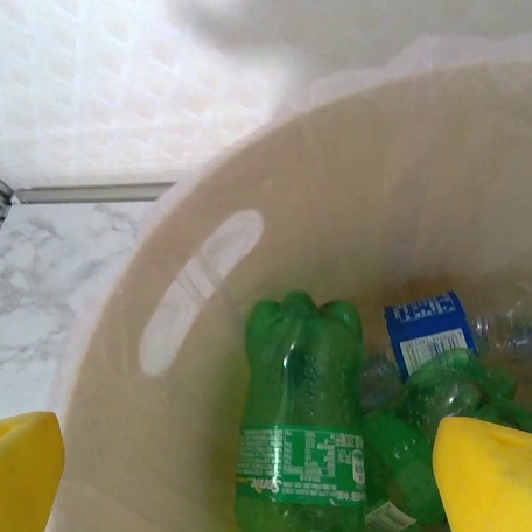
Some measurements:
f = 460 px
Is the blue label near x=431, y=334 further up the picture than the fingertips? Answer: Yes.
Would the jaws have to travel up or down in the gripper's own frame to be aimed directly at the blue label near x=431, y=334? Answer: For pointing at the blue label near x=431, y=334, the required vertical shift in gripper coordinates is down.
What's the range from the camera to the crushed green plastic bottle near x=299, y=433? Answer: Maybe 20.1 cm.
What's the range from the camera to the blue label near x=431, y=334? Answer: Maybe 25.2 cm.
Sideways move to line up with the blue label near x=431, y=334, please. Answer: 10.0 cm to the right, approximately.
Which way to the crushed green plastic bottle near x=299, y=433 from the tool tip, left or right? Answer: From what I can see, right.
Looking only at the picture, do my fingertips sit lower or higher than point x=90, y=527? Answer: The fingertips are higher in the picture.
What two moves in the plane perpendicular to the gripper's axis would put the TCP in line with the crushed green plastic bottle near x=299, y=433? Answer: It's 2.2 cm to the right and 8.1 cm down.
